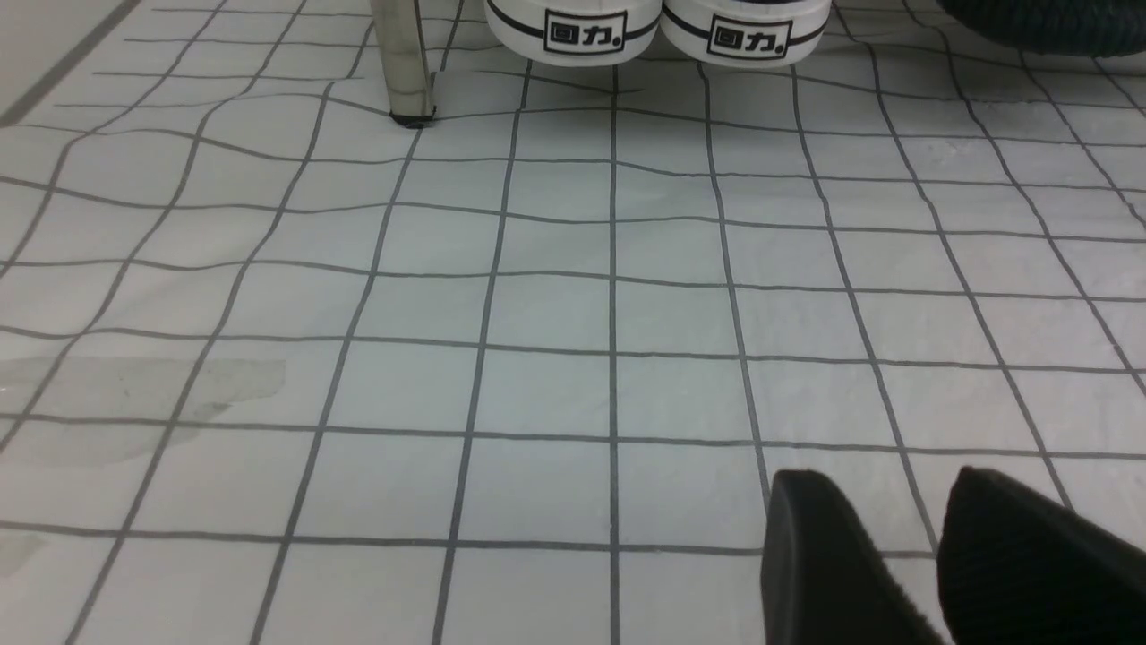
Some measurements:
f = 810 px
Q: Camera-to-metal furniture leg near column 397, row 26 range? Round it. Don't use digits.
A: Thirteen inches.
